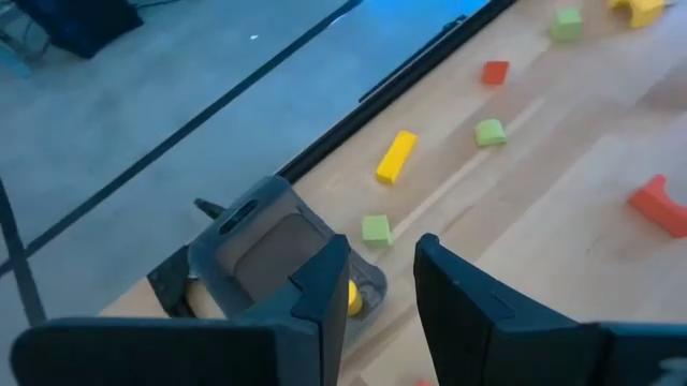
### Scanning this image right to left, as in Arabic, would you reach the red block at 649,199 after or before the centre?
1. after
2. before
2.

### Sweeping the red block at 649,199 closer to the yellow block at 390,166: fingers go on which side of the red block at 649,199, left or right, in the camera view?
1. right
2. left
1.

